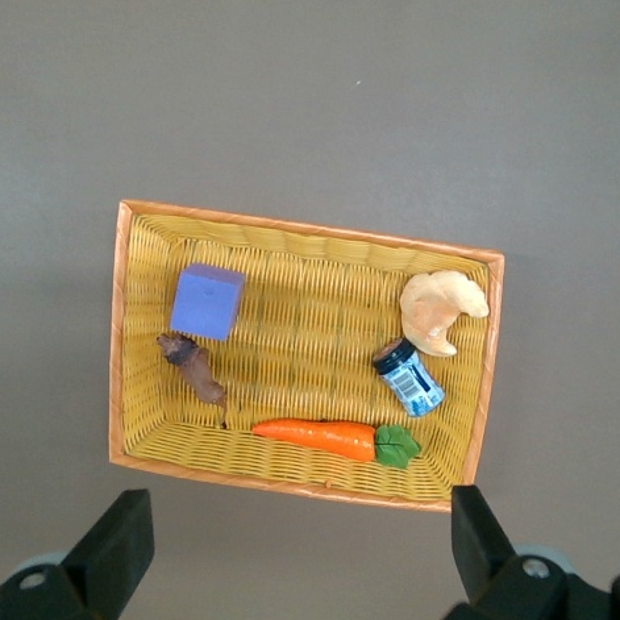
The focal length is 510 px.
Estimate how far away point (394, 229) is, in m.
0.574
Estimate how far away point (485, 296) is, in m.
0.523
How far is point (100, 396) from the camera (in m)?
0.604
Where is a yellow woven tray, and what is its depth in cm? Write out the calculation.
Position in the image: (317, 312)
Edge pixels: (113, 332), (489, 385)
Size in the image = √((489 - 113)² + (385 - 332)²) = 380 px
Actual size ≈ 39.4 cm
Depth = focal length × actual size / size in the image = 510 × 39.4 / 380 = 52.9 cm
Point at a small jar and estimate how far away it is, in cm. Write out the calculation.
Position in the image: (396, 362)
Edge pixels: (387, 346), (432, 410)
Size in the image = √((432 - 387)² + (410 - 346)²) = 78 px
Actual size ≈ 8.4 cm
Depth = focal length × actual size / size in the image = 510 × 8.4 / 78 = 54.9 cm
